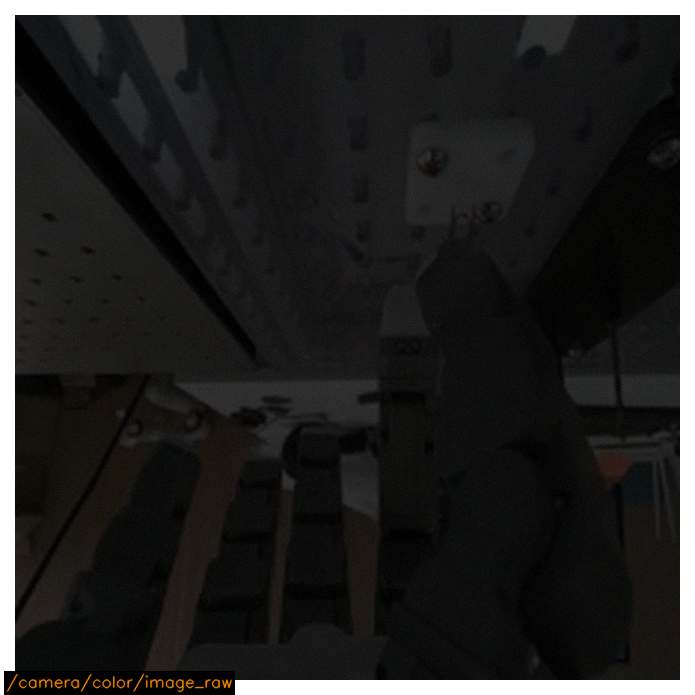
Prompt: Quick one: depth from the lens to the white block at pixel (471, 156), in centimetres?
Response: 13.2

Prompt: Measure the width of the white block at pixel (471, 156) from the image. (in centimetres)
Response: 3.9

